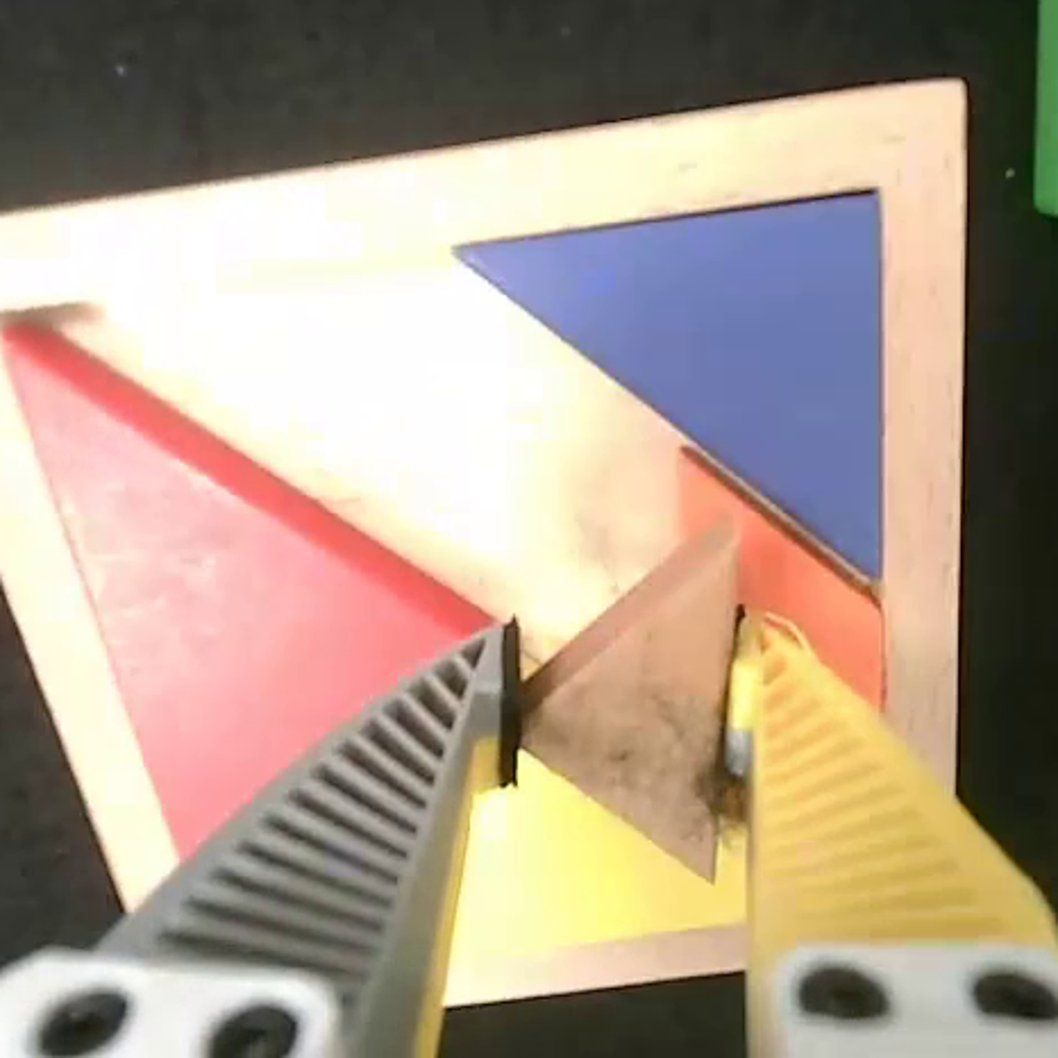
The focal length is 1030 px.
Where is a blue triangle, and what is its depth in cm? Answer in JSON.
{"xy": [743, 334], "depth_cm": 12.0}
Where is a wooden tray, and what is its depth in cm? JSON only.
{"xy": [925, 421], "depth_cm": 12.7}
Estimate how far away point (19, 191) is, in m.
0.119
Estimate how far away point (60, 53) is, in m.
0.114
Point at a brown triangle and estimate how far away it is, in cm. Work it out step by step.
Pixel: (641, 729)
Edges: (523, 685), (724, 701)
Apparent size = sqrt((724 - 523)^2 + (701 - 685)^2) = 202 px
Real size: about 2.3 cm
Depth = focal length * real size / apparent size = 1030 * 2.3 / 202 = 11.7 cm
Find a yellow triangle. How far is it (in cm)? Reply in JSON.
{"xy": [571, 902], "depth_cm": 15.1}
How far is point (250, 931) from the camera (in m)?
0.081
